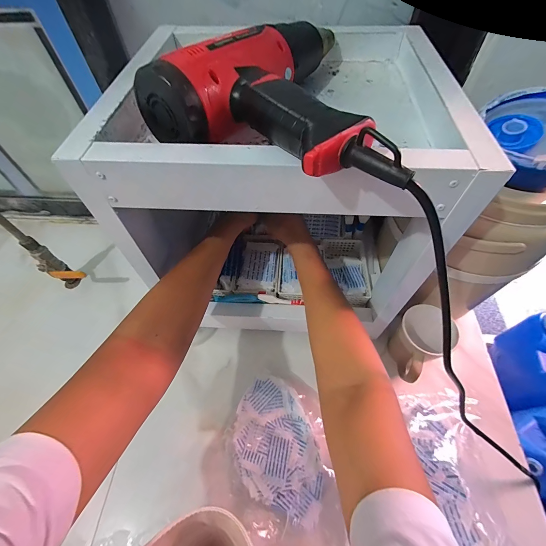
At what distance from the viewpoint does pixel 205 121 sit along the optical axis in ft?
0.752

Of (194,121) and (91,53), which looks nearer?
(194,121)

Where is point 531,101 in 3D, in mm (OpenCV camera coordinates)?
(308, -204, 331)

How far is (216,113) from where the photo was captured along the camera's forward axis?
9.14 inches

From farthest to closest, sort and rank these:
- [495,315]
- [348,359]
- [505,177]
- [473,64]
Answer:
[495,315] > [473,64] > [348,359] > [505,177]

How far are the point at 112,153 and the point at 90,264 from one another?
1.578 ft

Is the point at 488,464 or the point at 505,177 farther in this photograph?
the point at 488,464

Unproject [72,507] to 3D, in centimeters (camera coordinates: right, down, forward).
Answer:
(-13.4, 15.6, 18.6)

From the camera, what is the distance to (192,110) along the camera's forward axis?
0.219 metres

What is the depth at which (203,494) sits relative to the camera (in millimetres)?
391

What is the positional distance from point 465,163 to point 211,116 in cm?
20.2

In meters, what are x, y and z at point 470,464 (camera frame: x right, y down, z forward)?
(0.285, 0.277, 0.402)

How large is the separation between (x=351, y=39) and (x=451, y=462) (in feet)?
1.901

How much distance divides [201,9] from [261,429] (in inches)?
24.34

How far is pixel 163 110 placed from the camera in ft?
0.756

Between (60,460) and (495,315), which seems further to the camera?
(495,315)

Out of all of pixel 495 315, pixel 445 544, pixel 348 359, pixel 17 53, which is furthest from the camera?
pixel 495 315

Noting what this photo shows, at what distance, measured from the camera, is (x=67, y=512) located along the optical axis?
0.595 ft

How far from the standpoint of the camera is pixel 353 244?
518 mm

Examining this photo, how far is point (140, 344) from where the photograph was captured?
270mm

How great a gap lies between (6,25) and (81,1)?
12.9 centimetres

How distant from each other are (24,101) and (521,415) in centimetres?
155.8

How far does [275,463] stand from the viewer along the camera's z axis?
0.395 meters
